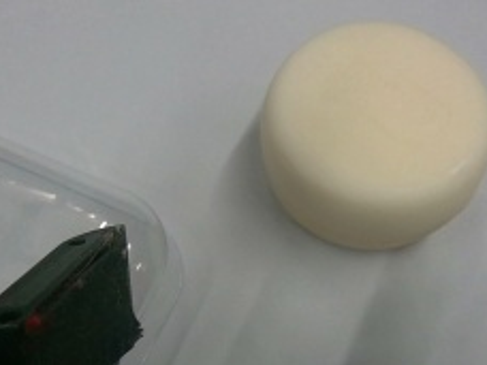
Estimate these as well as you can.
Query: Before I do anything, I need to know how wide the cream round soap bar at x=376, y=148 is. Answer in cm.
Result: Approx. 6.2 centimeters.
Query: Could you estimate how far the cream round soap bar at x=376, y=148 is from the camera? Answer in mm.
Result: Approx. 121 millimeters.
